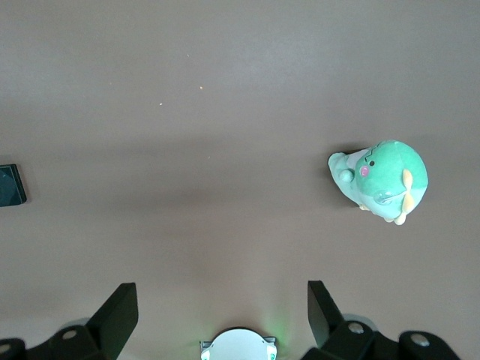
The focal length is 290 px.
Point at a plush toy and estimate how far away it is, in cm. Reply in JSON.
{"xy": [382, 176], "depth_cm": 42.9}
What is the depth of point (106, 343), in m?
0.117
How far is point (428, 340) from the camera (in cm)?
9.3
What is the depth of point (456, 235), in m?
0.651
